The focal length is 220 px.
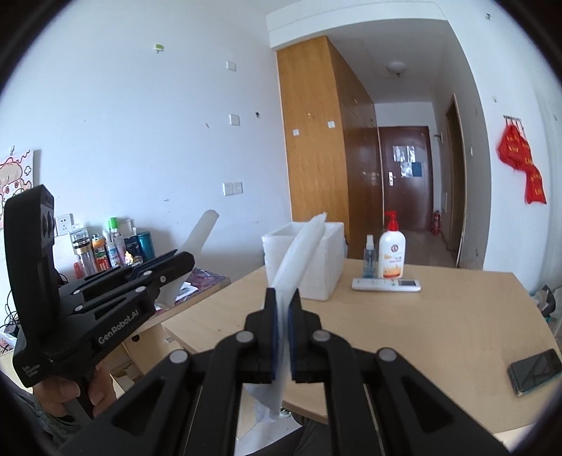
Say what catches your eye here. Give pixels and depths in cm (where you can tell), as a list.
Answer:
- phone (535, 370)
- open white foam box (326, 260): 47.6 cm

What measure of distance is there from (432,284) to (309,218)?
1613mm

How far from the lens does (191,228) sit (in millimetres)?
1214

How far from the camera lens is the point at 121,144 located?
0.774m

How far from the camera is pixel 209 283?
65.3 centimetres

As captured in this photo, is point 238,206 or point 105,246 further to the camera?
point 238,206

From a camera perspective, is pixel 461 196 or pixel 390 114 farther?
pixel 390 114

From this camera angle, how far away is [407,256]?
254.6 cm

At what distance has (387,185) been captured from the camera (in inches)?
146.71

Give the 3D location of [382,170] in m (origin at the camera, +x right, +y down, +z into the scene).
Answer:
(1.951, -1.324, 3.704)

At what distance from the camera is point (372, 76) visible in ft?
7.268

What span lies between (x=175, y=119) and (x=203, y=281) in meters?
0.977

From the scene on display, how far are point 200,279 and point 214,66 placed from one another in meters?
1.478

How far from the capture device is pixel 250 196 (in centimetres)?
163.1

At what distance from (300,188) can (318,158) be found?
0.344 m

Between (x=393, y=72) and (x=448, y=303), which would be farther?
(x=393, y=72)

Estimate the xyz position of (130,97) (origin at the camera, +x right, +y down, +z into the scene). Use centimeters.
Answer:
(-80.2, -75.0, 73.8)

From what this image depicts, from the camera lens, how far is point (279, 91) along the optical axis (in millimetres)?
1797
